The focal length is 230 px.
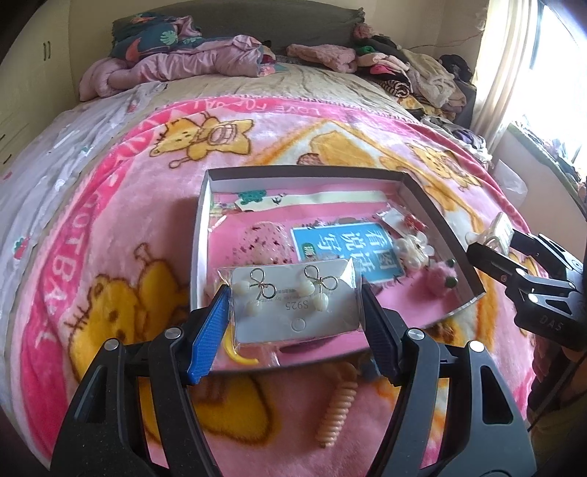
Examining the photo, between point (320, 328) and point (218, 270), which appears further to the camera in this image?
point (218, 270)

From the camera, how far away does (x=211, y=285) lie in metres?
0.198

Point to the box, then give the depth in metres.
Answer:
[440, 220], 0.267 metres

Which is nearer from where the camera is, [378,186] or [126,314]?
[126,314]

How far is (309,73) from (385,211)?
1157 millimetres

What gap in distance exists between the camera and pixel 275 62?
1238 millimetres

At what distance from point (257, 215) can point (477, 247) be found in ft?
0.755

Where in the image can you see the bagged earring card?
[294,301]

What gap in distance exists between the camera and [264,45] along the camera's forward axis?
130.3cm

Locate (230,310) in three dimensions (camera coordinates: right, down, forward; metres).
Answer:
(-0.032, 0.038, 0.107)

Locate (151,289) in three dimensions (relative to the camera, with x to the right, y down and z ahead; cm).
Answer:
(-13.9, 5.5, 18.6)

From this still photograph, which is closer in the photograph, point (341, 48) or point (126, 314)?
point (126, 314)

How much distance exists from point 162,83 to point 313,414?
3.757 ft

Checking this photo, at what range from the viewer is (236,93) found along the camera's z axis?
66.0 cm

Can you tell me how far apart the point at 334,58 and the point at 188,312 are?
1.608 m

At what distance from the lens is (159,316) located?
172mm

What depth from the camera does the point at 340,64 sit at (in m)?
1.174

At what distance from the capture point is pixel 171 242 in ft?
0.737

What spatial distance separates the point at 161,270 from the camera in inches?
7.92
